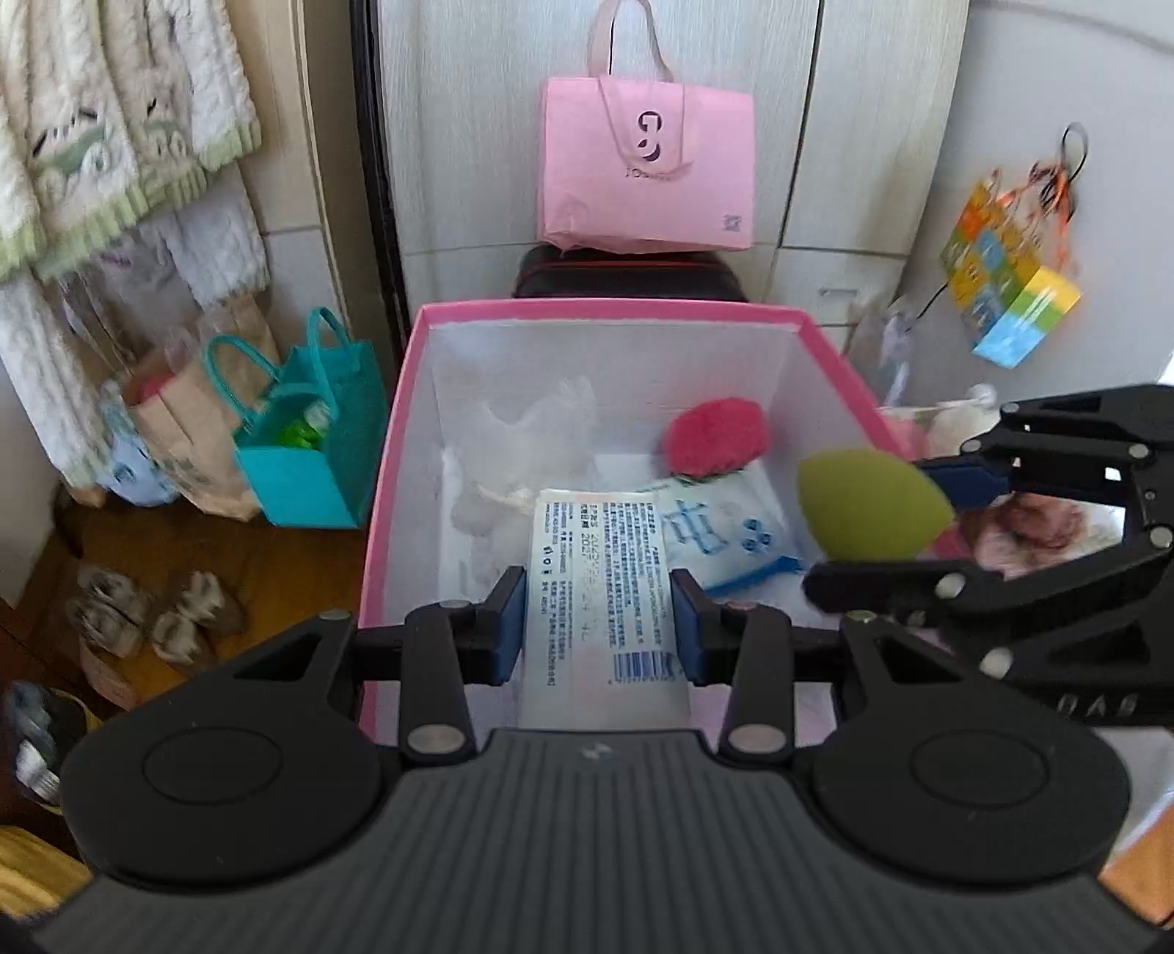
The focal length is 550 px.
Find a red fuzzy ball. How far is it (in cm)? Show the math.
Pixel: (715, 439)
Endpoints: (707, 402), (722, 473)
Span in pixels = sqrt((722 - 707)^2 + (473 - 402)^2) = 73 px
Actual span: about 3.9 cm
Depth = focal length * actual span / span in pixels = 550 * 3.9 / 73 = 29.4 cm
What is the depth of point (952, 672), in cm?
6.8
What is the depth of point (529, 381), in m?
0.285
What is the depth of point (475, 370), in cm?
27.6
